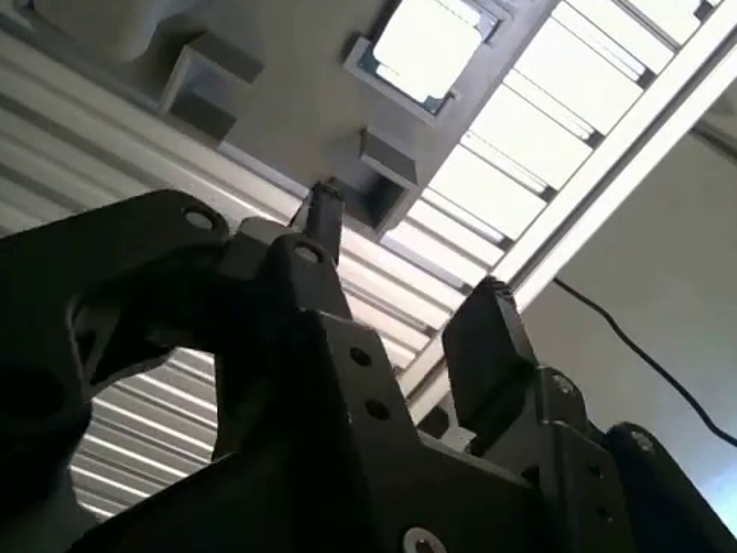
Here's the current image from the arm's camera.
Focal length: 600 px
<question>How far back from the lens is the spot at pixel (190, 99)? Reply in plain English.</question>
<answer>Roughly 30.8 centimetres from the viewpoint.</answer>
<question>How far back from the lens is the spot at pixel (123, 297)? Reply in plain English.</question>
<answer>Roughly 9.0 centimetres from the viewpoint.</answer>
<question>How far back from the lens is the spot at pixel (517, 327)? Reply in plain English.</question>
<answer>Roughly 12.4 centimetres from the viewpoint.</answer>
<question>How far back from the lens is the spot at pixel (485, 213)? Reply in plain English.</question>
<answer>Roughly 35.7 centimetres from the viewpoint.</answer>
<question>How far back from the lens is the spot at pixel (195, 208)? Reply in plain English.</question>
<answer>Roughly 10.9 centimetres from the viewpoint.</answer>
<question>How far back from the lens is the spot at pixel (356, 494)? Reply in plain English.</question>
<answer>Roughly 6.5 centimetres from the viewpoint.</answer>
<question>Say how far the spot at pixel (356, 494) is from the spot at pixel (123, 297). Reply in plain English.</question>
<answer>My estimate is 4.8 centimetres.</answer>
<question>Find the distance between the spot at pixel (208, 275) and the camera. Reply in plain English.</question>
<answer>10.0 centimetres, roughly.</answer>
